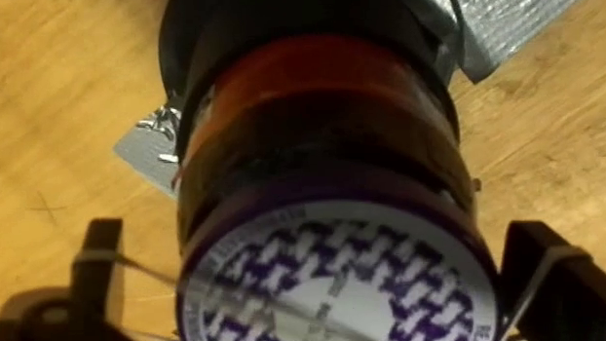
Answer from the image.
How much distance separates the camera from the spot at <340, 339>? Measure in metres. around 0.166 m
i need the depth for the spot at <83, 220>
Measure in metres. around 0.310 m
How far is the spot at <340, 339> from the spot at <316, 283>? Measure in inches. around 0.7 in
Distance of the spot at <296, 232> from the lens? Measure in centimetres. around 15.2 cm
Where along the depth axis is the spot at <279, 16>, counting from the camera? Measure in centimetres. around 20.4 cm
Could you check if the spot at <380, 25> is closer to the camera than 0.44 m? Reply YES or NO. YES
